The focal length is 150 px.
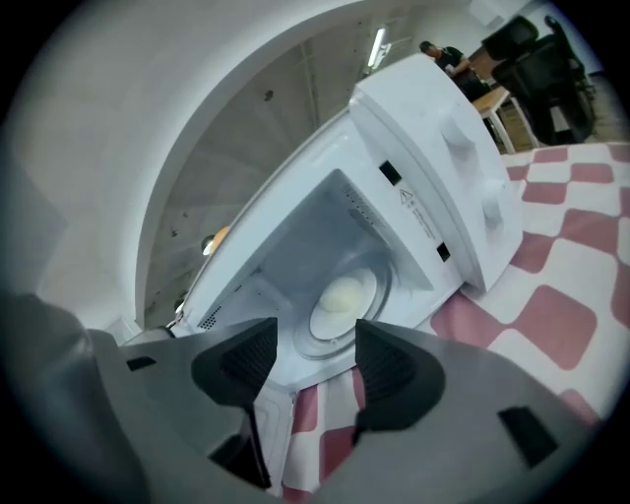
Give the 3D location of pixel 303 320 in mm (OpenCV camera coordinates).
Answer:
(-30, 172, 330)

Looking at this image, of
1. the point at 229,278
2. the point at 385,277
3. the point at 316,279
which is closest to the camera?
the point at 229,278

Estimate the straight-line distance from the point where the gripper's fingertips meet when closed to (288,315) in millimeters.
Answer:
308

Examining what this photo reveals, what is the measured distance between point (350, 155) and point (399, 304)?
18.5 cm

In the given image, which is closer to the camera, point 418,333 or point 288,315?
point 418,333

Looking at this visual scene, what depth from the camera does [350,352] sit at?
175 millimetres

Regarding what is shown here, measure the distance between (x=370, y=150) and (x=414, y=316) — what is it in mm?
190

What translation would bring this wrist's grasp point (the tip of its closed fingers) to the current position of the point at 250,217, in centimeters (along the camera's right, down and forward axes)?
(-5.4, -8.2, 2.3)

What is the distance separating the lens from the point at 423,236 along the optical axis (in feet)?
0.421

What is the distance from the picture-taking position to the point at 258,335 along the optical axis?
0.071 m

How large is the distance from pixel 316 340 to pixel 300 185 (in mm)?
252

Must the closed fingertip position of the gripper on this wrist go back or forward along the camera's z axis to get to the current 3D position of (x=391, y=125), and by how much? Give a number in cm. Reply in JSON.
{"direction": "back", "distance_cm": 2.5}

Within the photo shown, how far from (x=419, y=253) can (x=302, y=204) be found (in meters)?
0.125

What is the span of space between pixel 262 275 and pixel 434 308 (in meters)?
0.392

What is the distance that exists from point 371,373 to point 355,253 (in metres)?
0.342

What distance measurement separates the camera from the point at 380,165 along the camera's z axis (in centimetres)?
11.6

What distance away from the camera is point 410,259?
0.484 feet

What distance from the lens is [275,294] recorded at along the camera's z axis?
15.78 inches

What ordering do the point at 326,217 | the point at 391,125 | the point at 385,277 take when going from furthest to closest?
1. the point at 326,217
2. the point at 385,277
3. the point at 391,125

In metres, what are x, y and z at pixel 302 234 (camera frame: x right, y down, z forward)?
(-0.037, -0.035, 0.393)

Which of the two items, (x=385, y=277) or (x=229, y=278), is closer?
(x=229, y=278)

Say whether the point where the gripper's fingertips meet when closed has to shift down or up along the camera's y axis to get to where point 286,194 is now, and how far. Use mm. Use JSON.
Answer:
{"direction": "up", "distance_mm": 100}

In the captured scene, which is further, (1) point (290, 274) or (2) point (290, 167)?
(1) point (290, 274)

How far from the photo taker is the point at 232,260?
0.459 feet

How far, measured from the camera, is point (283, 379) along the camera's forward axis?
8.22 inches

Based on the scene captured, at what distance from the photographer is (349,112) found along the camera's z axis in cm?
9.9

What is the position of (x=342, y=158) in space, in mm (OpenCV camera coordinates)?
(22, -77, 116)
